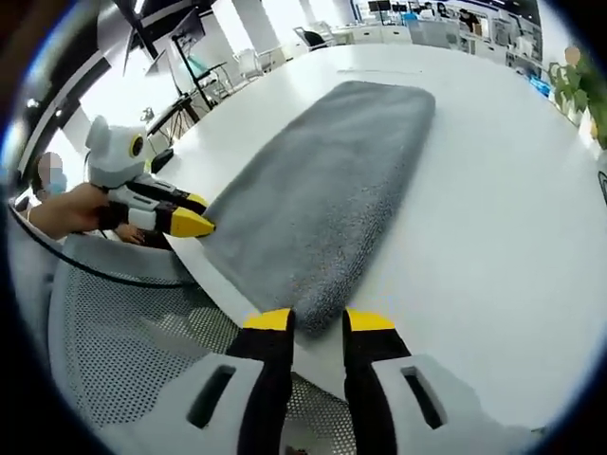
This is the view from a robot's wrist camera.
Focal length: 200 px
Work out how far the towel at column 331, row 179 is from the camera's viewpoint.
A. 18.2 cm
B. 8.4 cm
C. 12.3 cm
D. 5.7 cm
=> A
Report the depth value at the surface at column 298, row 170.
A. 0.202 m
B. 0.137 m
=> A
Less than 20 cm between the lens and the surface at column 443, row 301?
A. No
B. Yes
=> B
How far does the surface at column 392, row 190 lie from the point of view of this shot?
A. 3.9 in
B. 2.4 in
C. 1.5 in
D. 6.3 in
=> D
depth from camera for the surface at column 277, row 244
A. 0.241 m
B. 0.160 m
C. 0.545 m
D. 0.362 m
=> B
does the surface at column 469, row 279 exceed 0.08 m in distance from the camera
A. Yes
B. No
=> A
